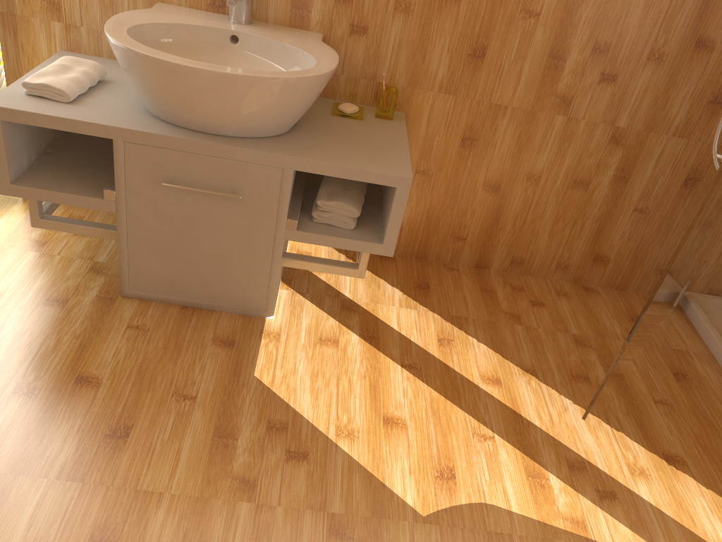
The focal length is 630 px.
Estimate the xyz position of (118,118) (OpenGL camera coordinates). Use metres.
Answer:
(-0.65, 0.41, -1.68)

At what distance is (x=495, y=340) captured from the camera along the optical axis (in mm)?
2127

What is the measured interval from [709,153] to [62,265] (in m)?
2.24

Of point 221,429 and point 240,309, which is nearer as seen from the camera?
point 221,429

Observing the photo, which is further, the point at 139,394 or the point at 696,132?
the point at 696,132

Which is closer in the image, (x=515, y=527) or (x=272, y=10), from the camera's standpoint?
(x=515, y=527)

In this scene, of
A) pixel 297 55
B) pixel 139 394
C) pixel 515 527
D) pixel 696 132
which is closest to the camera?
pixel 515 527

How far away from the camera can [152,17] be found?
1.80 m

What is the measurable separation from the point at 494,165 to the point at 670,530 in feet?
4.12

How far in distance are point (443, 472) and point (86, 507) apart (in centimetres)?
86

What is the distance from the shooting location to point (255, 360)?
1.84 m

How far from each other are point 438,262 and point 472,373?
62 centimetres

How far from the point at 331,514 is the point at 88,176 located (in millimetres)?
1192

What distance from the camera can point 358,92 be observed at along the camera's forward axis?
2.09m

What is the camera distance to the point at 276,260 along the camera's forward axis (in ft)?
6.15

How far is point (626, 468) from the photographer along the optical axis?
5.76ft

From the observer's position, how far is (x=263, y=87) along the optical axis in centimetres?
157

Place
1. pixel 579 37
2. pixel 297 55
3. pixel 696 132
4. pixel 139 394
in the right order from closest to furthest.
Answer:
pixel 139 394
pixel 297 55
pixel 579 37
pixel 696 132

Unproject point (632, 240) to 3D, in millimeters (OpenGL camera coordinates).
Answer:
(1045, 118, -2405)

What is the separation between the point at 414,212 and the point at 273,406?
3.19 ft

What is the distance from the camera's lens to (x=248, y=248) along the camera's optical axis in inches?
73.0

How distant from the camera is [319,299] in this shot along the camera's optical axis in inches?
83.9

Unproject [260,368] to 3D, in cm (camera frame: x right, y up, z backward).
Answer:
(-29, -28, -182)
